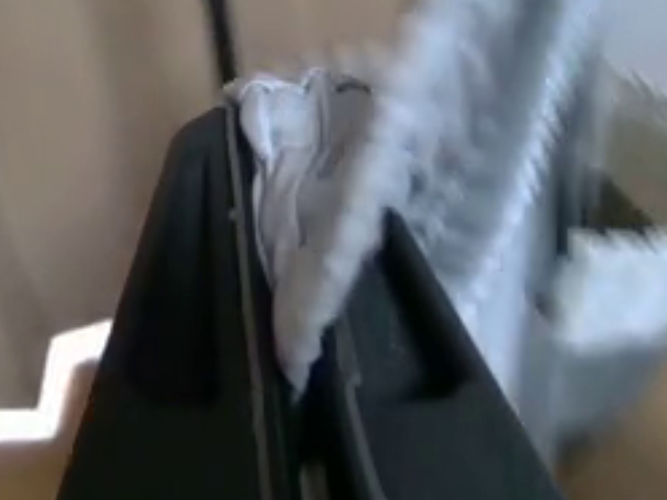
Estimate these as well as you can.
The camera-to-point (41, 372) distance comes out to 1.121 metres.
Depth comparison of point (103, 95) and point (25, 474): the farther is point (25, 474).
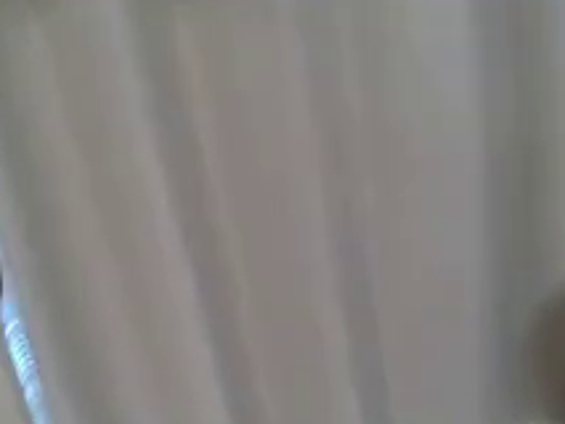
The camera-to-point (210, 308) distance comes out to 0.999 metres.
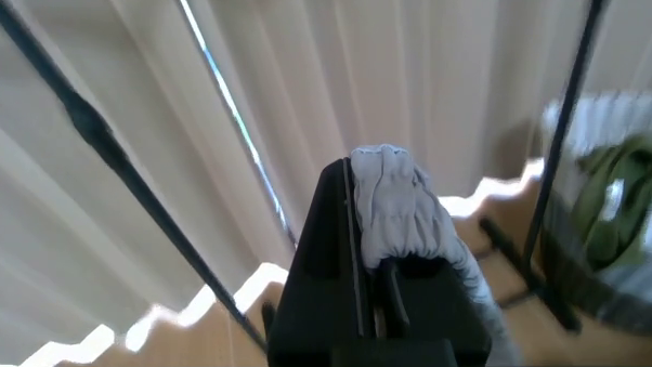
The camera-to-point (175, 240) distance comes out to 0.528 metres.
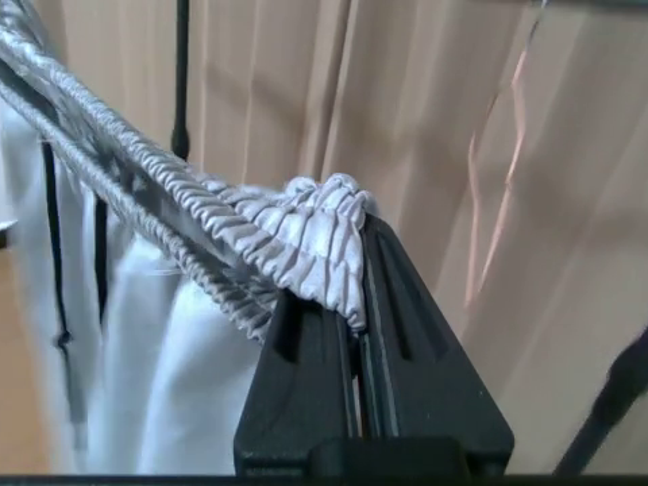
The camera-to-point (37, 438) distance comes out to 1.057 metres.
